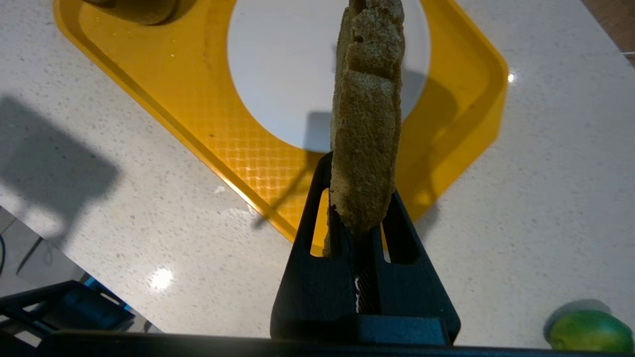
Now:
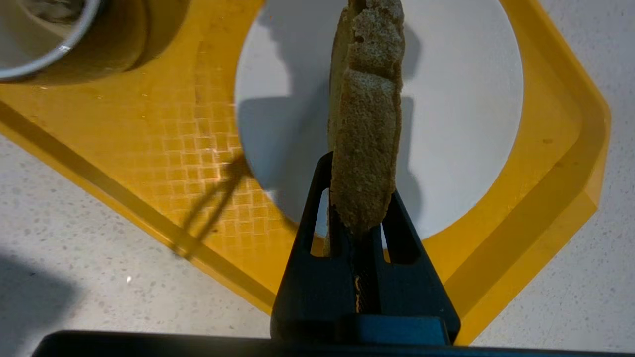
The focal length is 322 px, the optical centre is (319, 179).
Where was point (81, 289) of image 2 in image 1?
[122, 171]
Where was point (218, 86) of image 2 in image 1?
[218, 36]
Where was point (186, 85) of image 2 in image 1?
[199, 34]
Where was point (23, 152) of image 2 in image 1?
[98, 74]
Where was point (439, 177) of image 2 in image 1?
hidden
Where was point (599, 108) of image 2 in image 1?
[497, 62]
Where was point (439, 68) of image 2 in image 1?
hidden
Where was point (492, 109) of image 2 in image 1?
[407, 56]
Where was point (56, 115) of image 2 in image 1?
[120, 51]
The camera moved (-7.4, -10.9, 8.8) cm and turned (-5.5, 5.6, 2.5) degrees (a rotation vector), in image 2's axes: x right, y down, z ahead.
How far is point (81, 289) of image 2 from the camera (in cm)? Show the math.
Same point in image 1: (122, 171)
Lens distortion: small
Corrected for the turn = (122, 171) rotated by (5.5, -5.6, -2.5) degrees = (74, 148)
Parallax in y = 148 - 289 = -141 px
Pixels from centre = 148 - 179 = -31 px
Depth = (focal length * move down - pixels from centre * move ahead) / parallax = (322 * (-10.9) - (-31) * 8.8) / (-141) = (-3509.8 - (-272.8)) / (-141) = -3237 / (-141) = 23.0 cm
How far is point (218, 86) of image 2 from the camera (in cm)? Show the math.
Same point in image 1: (218, 36)
Lens distortion: small
Corrected for the turn = (218, 36) rotated by (5.5, -5.6, -2.5) degrees = (169, -4)
Parallax in y = -4 - 86 = -90 px
Pixels from centre = -4 - 179 = -183 px
Depth = (focal length * move down - pixels from centre * move ahead) / parallax = (322 * (-10.9) - (-183) * 8.8) / (-90) = (-3509.8 - (-1610.4)) / (-90) = -1899.4 / (-90) = 21.1 cm
